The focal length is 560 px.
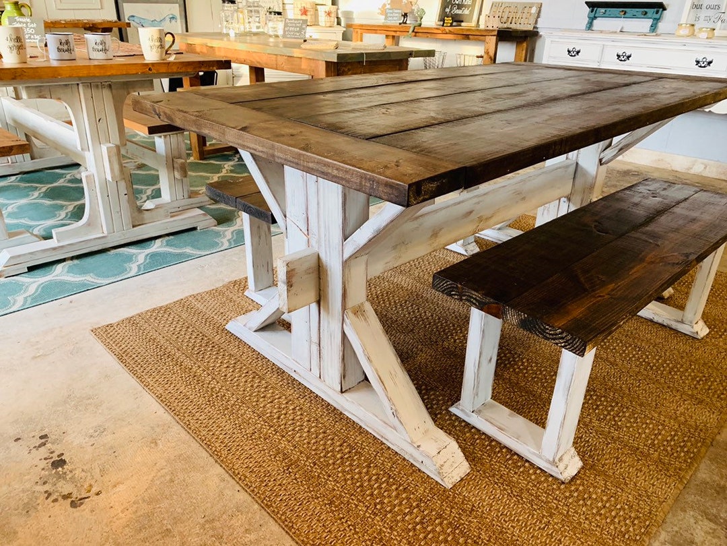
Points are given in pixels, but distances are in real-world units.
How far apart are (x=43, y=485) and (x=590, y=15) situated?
163 inches

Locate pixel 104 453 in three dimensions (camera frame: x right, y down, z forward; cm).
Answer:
(-59, 41, 128)

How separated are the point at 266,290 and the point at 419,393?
2.32ft

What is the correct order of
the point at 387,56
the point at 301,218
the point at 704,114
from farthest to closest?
1. the point at 704,114
2. the point at 387,56
3. the point at 301,218

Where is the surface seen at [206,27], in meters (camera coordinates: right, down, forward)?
(-1.70, -2.65, 6.04)

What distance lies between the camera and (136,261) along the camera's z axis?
7.39 ft

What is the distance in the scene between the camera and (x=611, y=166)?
12.7 feet

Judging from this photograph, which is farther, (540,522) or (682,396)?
(682,396)

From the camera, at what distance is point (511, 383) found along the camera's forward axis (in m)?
1.55

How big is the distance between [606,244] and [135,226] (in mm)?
1909

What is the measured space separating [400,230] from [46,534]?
0.98 meters

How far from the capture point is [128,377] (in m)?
1.54

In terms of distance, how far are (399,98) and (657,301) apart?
4.01ft

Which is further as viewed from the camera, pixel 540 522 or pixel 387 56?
pixel 387 56

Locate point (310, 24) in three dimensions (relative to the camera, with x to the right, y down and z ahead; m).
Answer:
(-0.46, -2.17, 4.88)

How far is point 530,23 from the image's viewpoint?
163 inches

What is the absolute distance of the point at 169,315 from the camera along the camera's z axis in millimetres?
1850

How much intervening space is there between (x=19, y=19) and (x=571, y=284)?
2397mm

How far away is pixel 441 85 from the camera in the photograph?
66.4 inches

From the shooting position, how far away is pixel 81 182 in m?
3.21

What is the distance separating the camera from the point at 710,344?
1764 mm

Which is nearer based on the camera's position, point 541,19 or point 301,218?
point 301,218

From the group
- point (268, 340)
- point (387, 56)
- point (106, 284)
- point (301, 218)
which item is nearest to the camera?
point (301, 218)
